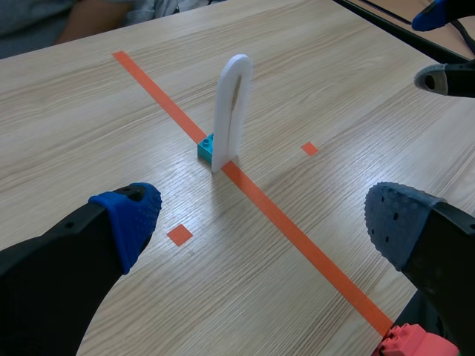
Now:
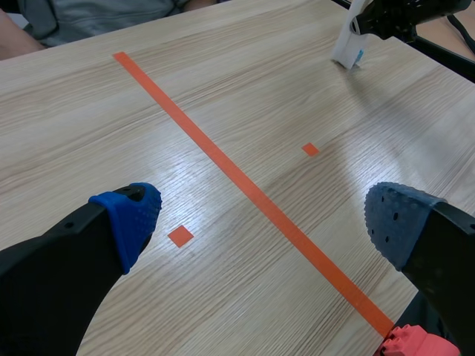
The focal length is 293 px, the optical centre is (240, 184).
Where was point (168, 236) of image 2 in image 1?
[168, 235]
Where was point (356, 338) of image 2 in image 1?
[355, 337]
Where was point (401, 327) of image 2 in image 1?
[400, 326]
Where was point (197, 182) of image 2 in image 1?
[196, 181]
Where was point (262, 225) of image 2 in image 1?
[261, 224]
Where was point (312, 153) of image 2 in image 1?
[312, 152]
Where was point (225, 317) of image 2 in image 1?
[225, 315]
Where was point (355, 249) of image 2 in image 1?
[354, 248]
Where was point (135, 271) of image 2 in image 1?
[134, 270]
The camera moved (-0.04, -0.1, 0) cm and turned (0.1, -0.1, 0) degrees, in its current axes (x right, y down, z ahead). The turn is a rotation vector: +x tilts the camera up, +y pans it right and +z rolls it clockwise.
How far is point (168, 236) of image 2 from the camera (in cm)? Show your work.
In image 1: (168, 235)
Lens distortion: small
Without the rotation = (168, 235) rotated by (-0.1, 0.1, 0) degrees = (169, 236)
Disparity in x = 169 - 168 = 1 px, too small to triangulate
Depth by eye ≈ 30.9 cm
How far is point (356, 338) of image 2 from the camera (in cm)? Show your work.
In image 1: (355, 337)
Lens distortion: small
Without the rotation = (355, 337) rotated by (-0.1, 0.1, 0) degrees = (356, 338)
Disparity in x = 356 - 356 = 0 px, too small to triangulate
Depth by eye ≈ 27.6 cm
